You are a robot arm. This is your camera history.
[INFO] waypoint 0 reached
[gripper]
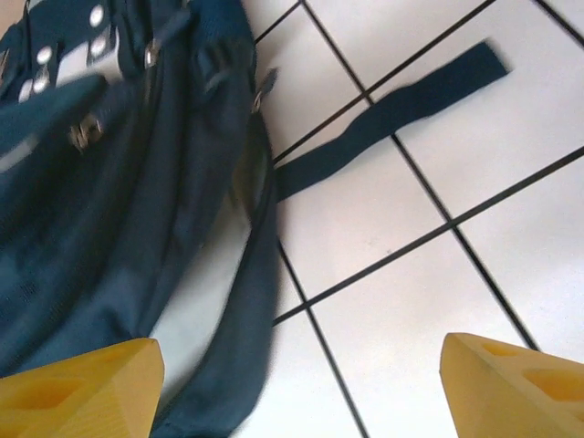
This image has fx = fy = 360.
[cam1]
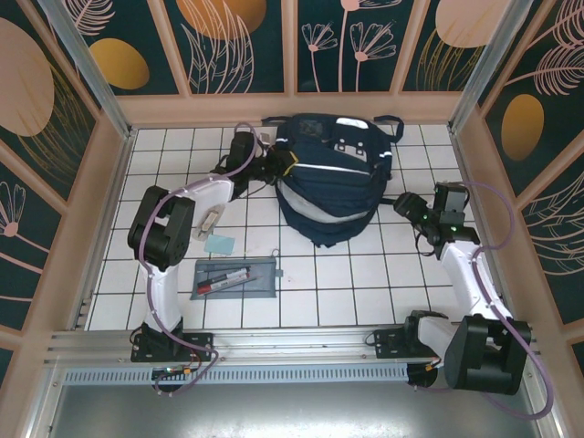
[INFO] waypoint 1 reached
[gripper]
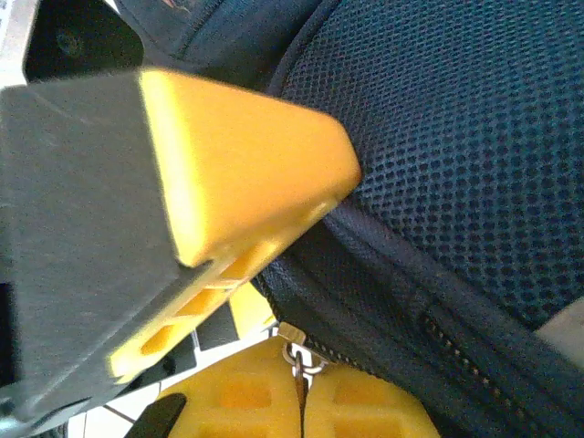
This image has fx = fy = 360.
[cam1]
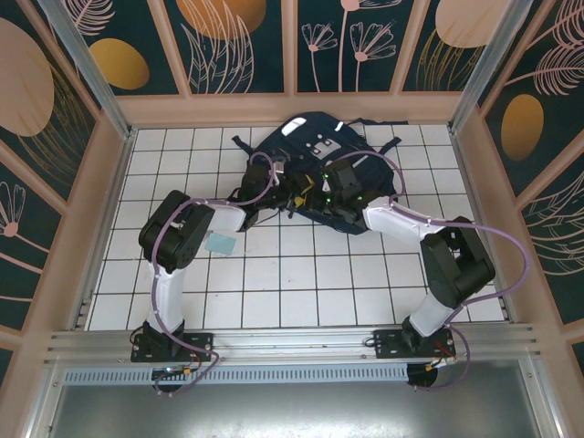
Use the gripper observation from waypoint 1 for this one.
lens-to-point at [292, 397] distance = 6.2 cm
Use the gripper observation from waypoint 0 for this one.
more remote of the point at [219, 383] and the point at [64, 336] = the point at [219, 383]
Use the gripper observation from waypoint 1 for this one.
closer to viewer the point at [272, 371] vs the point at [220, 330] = the point at [272, 371]
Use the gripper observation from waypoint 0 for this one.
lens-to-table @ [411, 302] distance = 20.0 cm
